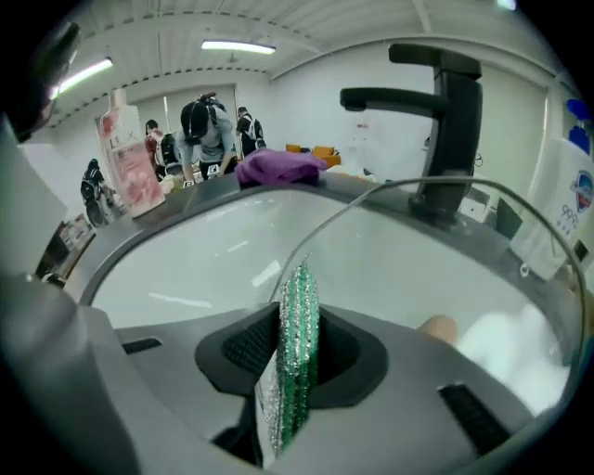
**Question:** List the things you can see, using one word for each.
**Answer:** Faucet, sink, sponge, cloth, bottles, people, lights, gripper

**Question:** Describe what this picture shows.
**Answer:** A gripper holds a green and silver glittery sponge over a white sink with a black faucet, with bottles and a purple cloth around the rim and several people in the room behind.

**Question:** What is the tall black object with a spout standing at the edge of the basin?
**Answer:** It is a faucet.

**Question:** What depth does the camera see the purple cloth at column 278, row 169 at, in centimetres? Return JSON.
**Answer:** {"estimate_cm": 19}

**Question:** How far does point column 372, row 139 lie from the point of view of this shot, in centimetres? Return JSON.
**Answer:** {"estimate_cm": 188}

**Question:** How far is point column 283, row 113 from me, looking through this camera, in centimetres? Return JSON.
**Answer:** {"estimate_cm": 296}

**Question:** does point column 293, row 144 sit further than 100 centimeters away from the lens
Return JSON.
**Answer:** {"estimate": true}

